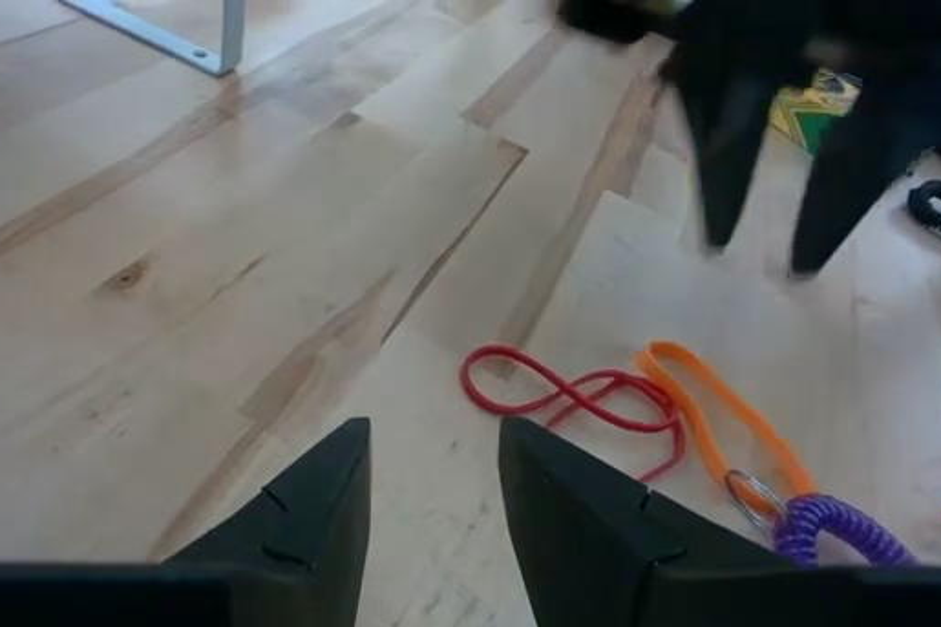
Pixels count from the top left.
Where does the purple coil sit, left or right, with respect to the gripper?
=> Right.
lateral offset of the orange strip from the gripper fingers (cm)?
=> 10.1 cm right.
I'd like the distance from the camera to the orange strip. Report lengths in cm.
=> 23.4 cm.
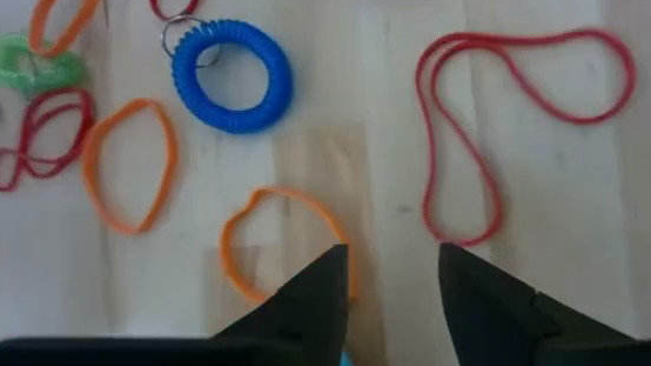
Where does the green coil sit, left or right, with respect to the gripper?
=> Left.
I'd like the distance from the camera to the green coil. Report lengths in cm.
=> 19.8 cm.
